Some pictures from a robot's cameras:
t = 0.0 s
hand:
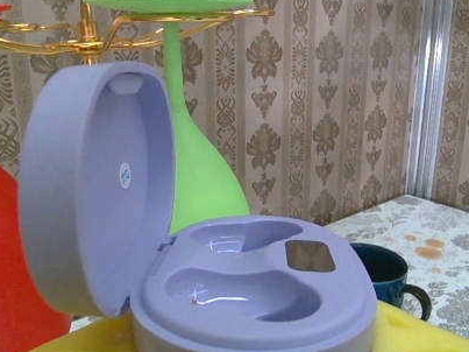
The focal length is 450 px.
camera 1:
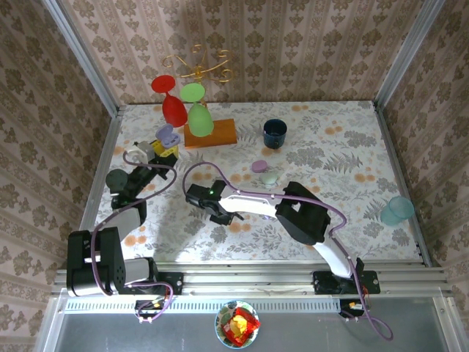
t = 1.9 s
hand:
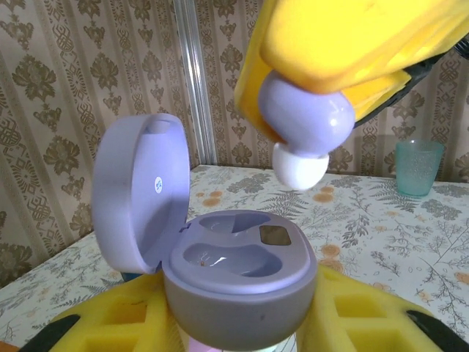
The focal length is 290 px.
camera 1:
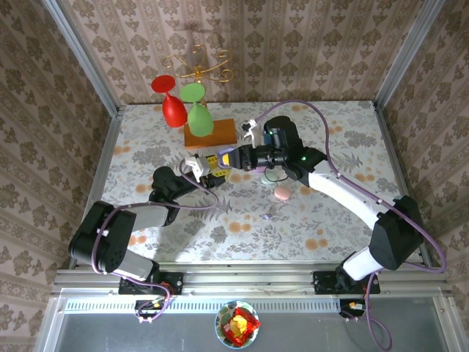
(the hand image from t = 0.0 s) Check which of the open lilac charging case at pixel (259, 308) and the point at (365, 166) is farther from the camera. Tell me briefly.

Looks like the point at (365, 166).

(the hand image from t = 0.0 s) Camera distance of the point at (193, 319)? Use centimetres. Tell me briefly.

Maybe 6.1 centimetres.

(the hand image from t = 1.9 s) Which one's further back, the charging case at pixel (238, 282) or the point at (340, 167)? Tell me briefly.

The point at (340, 167).

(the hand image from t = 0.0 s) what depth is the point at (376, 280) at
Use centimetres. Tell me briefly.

52.2 centimetres or so.

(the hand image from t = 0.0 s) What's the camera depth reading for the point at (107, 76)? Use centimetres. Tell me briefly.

Its depth is about 6.7 centimetres.

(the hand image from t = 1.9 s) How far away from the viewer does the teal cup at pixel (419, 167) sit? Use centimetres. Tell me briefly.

It's about 52.3 centimetres away.

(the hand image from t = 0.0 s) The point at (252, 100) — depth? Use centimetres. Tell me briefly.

The depth is 65.5 centimetres.

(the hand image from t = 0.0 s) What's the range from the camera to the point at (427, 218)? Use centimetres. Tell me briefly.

Close to 81.8 centimetres.

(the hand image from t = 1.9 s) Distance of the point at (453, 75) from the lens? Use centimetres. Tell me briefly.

57.0 centimetres from the camera.

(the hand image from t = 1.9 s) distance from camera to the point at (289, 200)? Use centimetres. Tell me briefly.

It's about 59.8 centimetres away.

